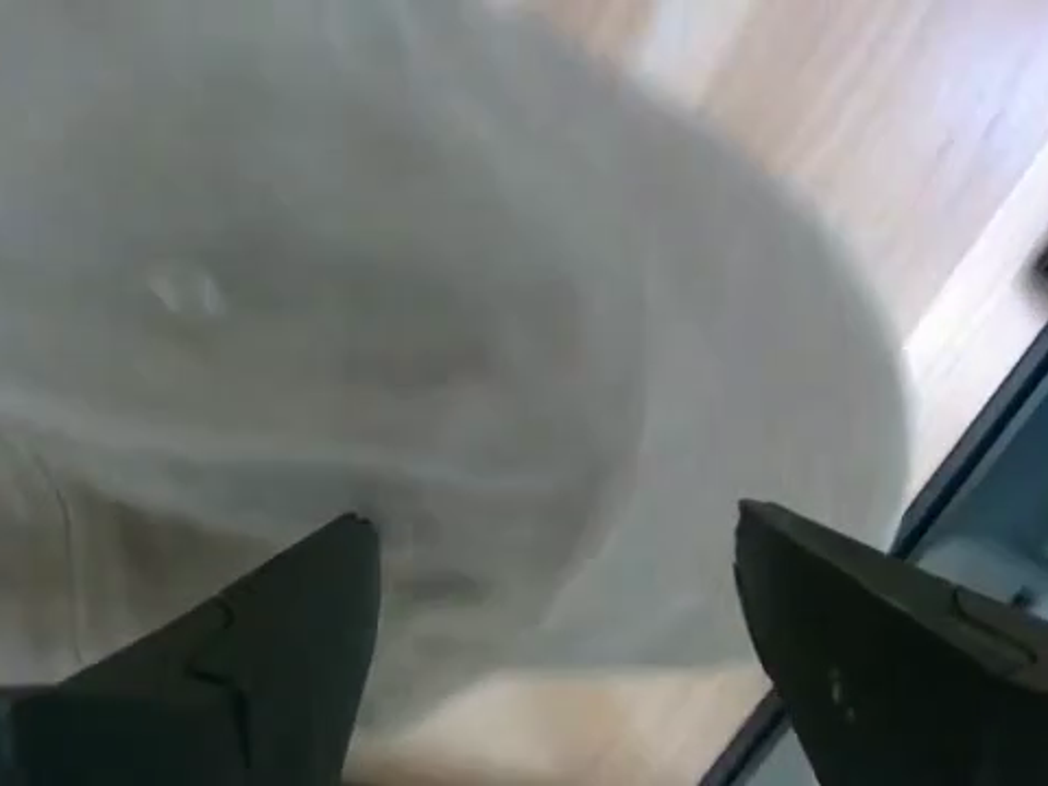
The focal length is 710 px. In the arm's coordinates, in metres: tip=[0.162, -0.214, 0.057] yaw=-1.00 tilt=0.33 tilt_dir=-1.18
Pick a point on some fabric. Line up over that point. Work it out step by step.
Fabric: pixel (300, 263)
Where the gripper would land: (438, 370)
Error right in the image: about -0.030 m
Error up in the image: about 0.028 m
Image right, in the arm's axes = (cos(yaw), sin(yaw)) = (cos(-1.00), sin(-1.00)) = (0.540, -0.841)
Image up, in the arm's axes = (-sin(yaw), cos(yaw)) = (0.841, 0.540)
Move = error right * image right + error up * image up = -0.030 * (0.540, -0.841) + 0.028 * (0.841, 0.540) = (0.007, 0.040) m
Goal = tip + move = (0.162, -0.214) + (0.007, 0.040) = (0.169, -0.174) m
Distance to move = sqrt(0.007^2 + 0.040^2) = 0.041 m
Already lined up (within 0.02 m)? 0.041 >= 0.02, so no
